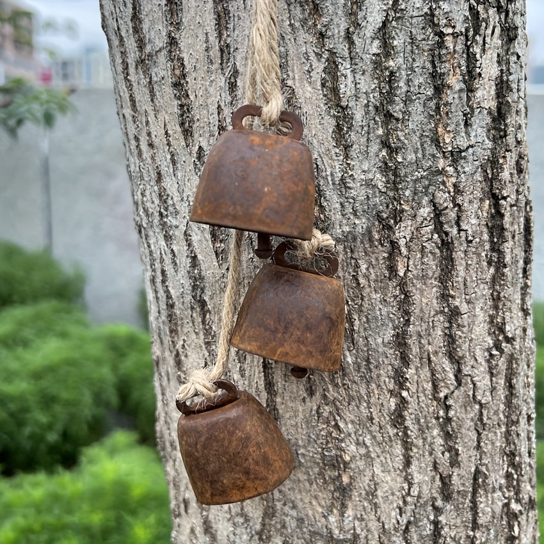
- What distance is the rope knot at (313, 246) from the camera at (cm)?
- Close to 37.6cm.
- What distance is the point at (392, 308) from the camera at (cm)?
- Close to 39.8cm.
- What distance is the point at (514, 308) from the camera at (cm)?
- Close to 41.6cm.
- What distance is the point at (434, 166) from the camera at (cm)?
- Close to 38.4cm.
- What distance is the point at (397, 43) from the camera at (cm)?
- Close to 37.2cm.
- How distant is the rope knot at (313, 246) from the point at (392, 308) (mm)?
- The distance is about 52mm.
